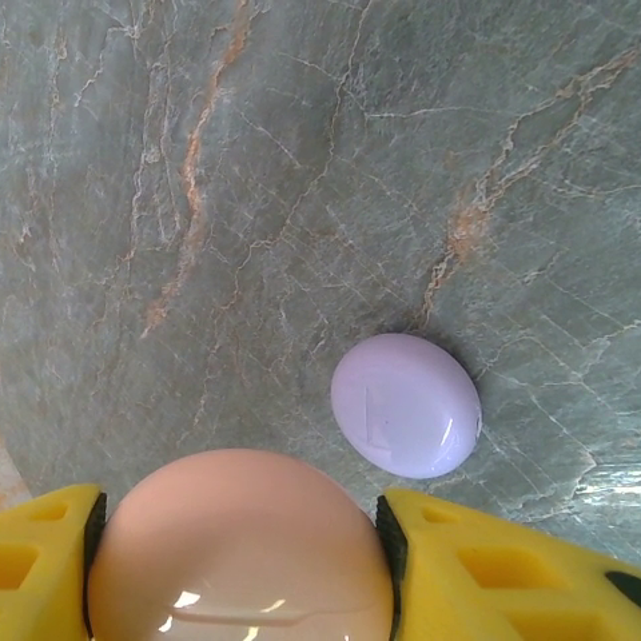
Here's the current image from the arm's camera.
How wide must the gripper open to fit around the closed lilac case at (405, 405)? 4.8 centimeters.
What's farther from the viewpoint: the closed lilac case at (405, 405) or the pink charging case at (235, 562)? The closed lilac case.
How distant is the closed lilac case at (405, 405) from the pink charging case at (235, 562)? 10.1 centimeters.
